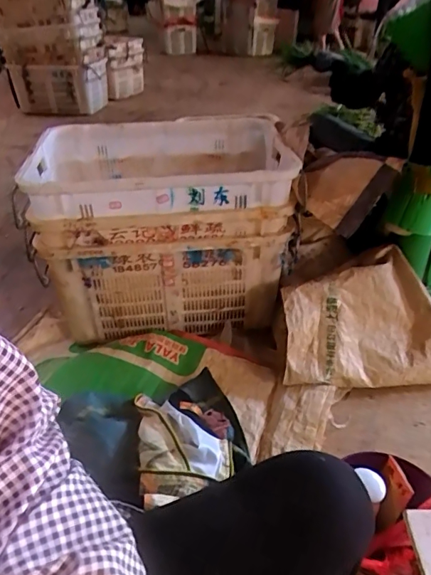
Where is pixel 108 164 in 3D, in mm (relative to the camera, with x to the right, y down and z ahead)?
(-327, -377, 1402)

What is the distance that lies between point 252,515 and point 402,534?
0.446 meters

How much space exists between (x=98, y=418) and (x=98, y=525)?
0.671m

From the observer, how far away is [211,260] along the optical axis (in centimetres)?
120.9

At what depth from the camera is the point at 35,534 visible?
0.347 meters

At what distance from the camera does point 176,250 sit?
1152 millimetres

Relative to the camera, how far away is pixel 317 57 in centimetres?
141.9

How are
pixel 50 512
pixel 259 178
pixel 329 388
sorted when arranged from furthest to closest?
pixel 329 388
pixel 259 178
pixel 50 512

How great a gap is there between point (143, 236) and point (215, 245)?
7.26 inches

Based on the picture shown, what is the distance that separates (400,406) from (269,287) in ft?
1.538

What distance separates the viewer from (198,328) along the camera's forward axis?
1367mm

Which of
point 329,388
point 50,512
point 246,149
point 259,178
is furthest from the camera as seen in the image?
point 246,149

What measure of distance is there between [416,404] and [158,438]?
705 millimetres

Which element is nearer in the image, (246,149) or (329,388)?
(329,388)

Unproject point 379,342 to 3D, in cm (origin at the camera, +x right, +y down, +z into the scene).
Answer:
(45.7, 15.3, 127.7)

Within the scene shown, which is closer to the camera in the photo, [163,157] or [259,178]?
[259,178]

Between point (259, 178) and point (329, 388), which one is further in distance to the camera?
point (329, 388)

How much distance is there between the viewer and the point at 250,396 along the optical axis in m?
1.178

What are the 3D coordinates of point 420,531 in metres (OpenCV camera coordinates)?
(0.270, 0.321, 0.604)

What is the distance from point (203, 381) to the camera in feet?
3.903

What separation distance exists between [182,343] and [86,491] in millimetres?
899

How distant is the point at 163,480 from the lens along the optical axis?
0.887 m

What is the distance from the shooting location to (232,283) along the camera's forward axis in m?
1.269
